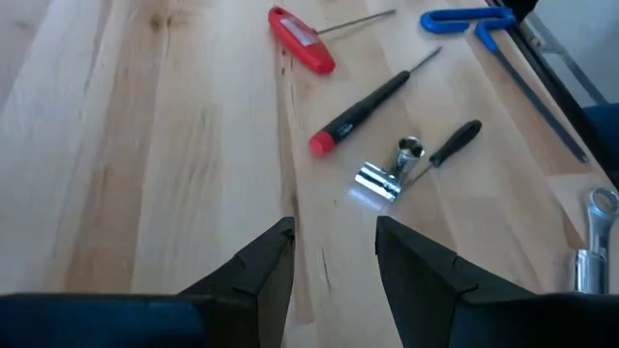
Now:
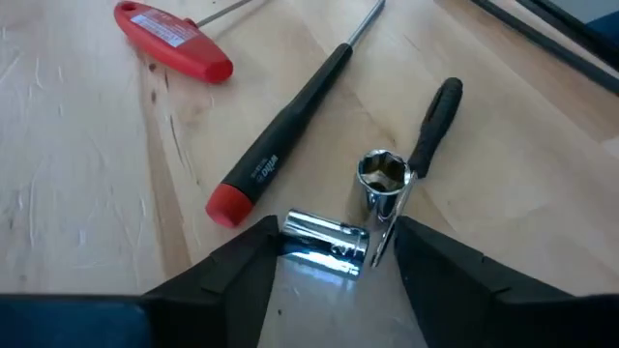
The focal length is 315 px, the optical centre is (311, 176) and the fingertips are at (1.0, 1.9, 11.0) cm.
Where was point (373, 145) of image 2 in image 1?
[407, 134]
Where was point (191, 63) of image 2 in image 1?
[311, 58]
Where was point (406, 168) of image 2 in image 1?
[423, 151]
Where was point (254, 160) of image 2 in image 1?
[340, 123]
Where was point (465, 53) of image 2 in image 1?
[482, 97]
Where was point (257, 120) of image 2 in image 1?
[341, 103]
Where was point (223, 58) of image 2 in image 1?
[331, 60]
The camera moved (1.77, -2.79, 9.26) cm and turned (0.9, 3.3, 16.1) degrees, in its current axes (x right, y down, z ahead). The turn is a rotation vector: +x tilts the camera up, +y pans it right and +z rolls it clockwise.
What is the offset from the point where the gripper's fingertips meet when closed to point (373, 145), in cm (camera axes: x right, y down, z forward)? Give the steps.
Match in image 1: (407, 134)
Lens distortion: small
Without the rotation = (407, 134) rotated by (-0.9, -3.3, -16.1) degrees = (373, 118)
Parallax in y = 118 - 145 = -27 px
Pixels from centre = 118 - 176 = -58 px
Depth = (focal length × move down - pixels from centre × move ahead) / parallax = (315 × (-2.79) - (-58) × 9.26) / (-27) = (-878.85 - (-537.08)) / (-27) = -341.77 / (-27) = 12.7 cm
Right of the camera = (x - centre x) × depth / focal length = (373 - 311) × 12.7 / 315 = 2.5 cm
Down from the camera = (y - centre y) × depth / focal length = (145 - 176) × 12.7 / 315 = -1.2 cm
From the fingertips = (right, down, depth) - fingertips = (2.5, -1.2, 12.7) - (1.0, 1.9, 11.0) = (1.5, -3.1, 1.7) cm
Between the fingers? no
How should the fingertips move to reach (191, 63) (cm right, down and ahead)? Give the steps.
Match in image 1: (311, 58)
Lens distortion: small
Without the rotation = (311, 58) rotated by (-0.9, -3.3, -16.1) degrees = (261, 70)
Parallax in x = 261 - 191 = 70 px
Pixels from centre = 261 - 311 = -50 px
Depth = (focal length × move right - pixels from centre × move ahead) / parallax = (315 × 1.77 - (-50) × 9.26) / 70 = (557.55 - (-463)) / 70 = 1020.55 / 70 = 14.6 cm
Right of the camera = (x - centre x) × depth / focal length = (191 - 311) × 14.6 / 315 = -5.6 cm
Down from the camera = (y - centre y) × depth / focal length = (63 - 176) × 14.6 / 315 = -5.2 cm
From the fingertips = (right, down, depth) - fingertips = (-5.6, -5.2, 14.6) - (1.0, 1.9, 11.0) = (-6.6, -7.1, 3.6) cm
Between the fingers? no
